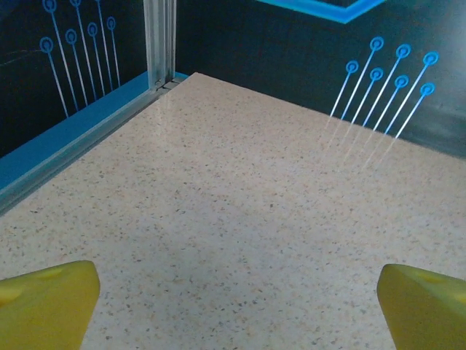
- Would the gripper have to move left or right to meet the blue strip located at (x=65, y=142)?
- left
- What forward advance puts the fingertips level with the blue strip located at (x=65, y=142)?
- 27.6 centimeters
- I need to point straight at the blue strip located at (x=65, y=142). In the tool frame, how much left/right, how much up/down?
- 22.5 centimeters left, 5.7 centimeters down
